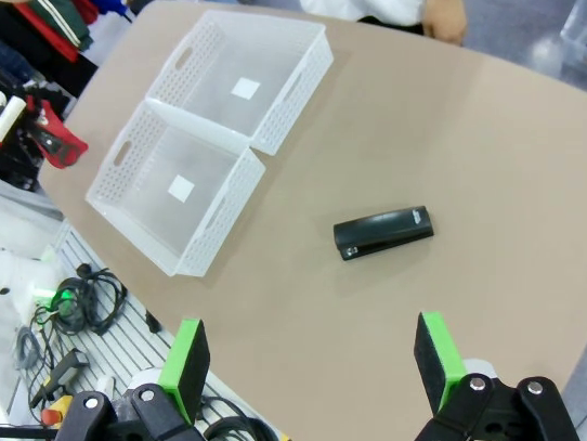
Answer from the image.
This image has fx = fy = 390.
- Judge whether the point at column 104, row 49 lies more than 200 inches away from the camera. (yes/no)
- no
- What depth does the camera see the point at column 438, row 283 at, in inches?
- 17.4 inches
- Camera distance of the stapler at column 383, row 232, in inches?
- 17.6 inches
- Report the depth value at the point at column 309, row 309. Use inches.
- 19.7 inches
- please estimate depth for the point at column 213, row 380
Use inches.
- 26.6 inches
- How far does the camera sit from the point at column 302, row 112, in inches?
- 23.6 inches
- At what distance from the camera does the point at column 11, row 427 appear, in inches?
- 21.6 inches
